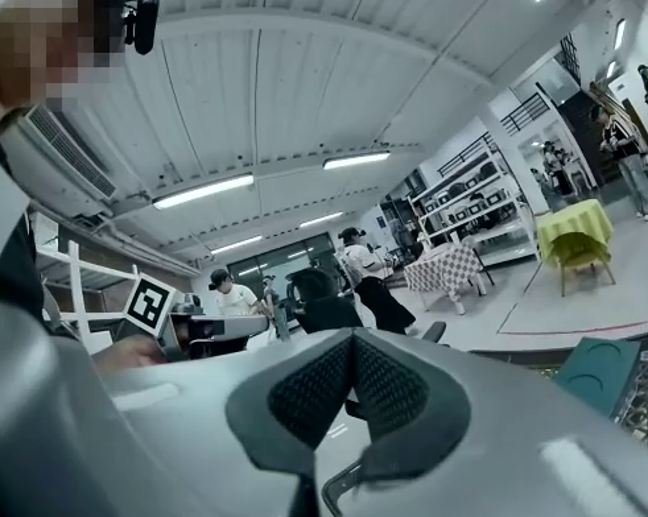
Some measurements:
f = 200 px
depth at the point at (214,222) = 3.82 m
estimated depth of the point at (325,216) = 4.91 m
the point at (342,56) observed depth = 1.30 m
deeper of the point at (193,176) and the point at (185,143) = the point at (193,176)
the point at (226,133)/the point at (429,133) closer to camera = the point at (226,133)
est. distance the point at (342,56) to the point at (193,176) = 2.31 m
